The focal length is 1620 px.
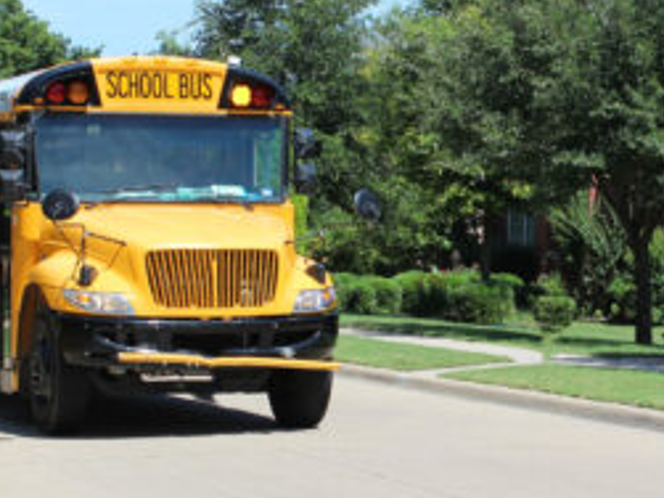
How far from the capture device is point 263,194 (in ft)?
46.0

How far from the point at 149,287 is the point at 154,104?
6.25 ft

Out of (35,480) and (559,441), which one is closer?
(35,480)

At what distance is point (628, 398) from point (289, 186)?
161 inches

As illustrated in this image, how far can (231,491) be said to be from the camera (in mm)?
10642

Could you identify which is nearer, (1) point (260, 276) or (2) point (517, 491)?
(2) point (517, 491)

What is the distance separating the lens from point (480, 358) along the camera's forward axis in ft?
69.7

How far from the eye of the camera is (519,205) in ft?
127

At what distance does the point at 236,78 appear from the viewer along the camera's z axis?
556 inches

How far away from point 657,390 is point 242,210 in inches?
201

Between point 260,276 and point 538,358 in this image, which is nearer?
point 260,276

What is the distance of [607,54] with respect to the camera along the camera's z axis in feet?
77.7

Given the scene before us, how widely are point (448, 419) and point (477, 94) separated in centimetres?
1076

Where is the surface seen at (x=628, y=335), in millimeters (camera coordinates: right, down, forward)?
(5731, 1663, 31077)

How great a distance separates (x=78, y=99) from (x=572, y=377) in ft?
22.3

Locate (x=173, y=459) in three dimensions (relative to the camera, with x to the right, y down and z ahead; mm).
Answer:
(-1194, 1585, 12233)

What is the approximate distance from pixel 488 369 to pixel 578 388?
103 inches

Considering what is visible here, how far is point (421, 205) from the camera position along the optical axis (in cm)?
4116

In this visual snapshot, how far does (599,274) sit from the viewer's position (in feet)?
123

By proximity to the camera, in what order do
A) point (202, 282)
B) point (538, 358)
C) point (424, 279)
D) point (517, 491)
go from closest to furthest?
point (517, 491)
point (202, 282)
point (538, 358)
point (424, 279)

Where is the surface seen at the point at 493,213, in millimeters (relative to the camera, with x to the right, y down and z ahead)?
(4010, -888, 40035)

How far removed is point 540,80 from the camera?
77.7ft

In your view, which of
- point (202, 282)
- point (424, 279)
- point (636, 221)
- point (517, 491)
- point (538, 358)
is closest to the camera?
point (517, 491)
